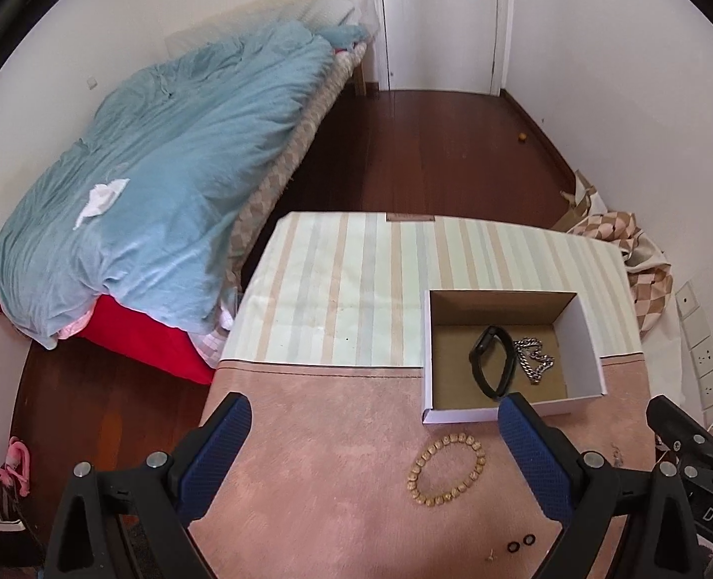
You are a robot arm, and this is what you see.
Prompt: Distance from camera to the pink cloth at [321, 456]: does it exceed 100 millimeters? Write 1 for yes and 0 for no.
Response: 1

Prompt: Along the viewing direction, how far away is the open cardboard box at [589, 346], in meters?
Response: 0.24

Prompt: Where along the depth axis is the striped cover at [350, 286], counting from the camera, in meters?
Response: 0.39

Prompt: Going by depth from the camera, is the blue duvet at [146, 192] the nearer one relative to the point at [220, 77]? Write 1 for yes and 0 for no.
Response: 1

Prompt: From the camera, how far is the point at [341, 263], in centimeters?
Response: 42

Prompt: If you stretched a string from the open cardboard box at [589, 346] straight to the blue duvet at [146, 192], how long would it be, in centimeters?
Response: 58

